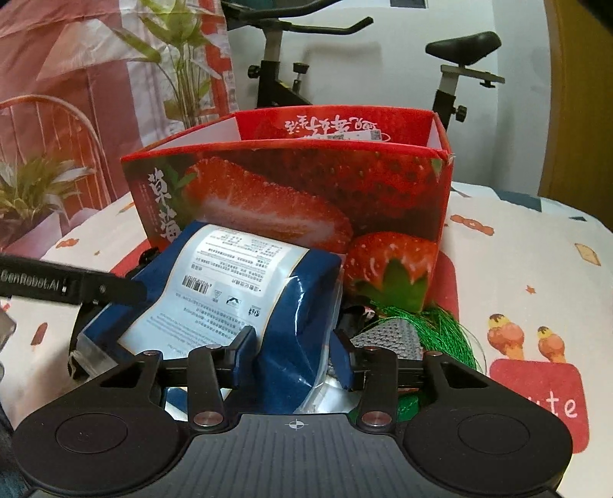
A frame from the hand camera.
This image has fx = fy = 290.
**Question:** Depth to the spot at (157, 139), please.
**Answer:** approx. 59.9 cm

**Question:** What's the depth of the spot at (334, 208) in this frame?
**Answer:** approx. 18.6 cm

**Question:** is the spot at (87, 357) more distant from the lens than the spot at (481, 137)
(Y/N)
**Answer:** N

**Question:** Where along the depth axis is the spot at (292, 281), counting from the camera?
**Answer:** approx. 17.3 cm

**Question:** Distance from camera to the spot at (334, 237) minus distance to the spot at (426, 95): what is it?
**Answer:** approx. -67.2 cm

